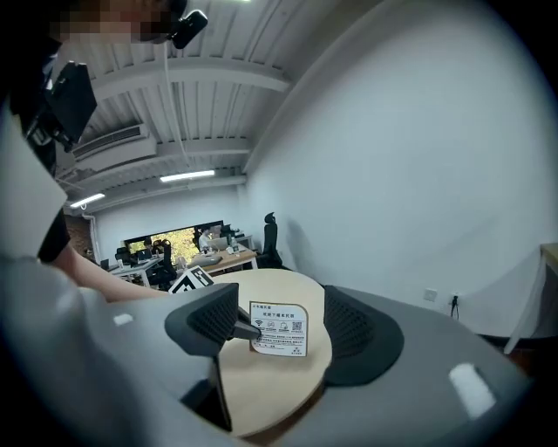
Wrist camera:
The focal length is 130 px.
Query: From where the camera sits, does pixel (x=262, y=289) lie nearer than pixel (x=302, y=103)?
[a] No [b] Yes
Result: b
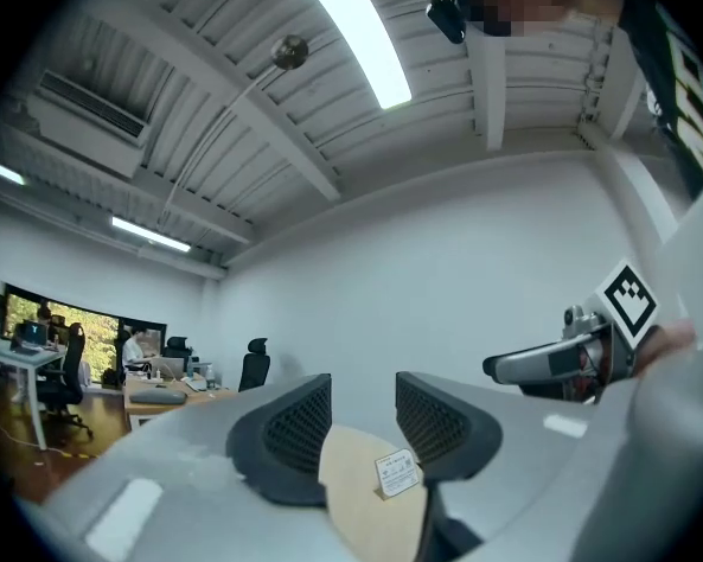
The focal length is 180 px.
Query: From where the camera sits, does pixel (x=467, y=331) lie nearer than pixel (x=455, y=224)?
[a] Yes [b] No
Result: a
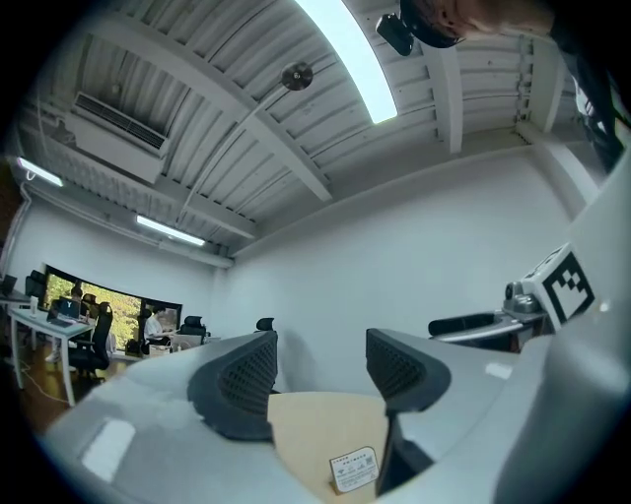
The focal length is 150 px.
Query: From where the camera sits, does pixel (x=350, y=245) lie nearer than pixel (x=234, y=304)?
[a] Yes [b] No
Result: a
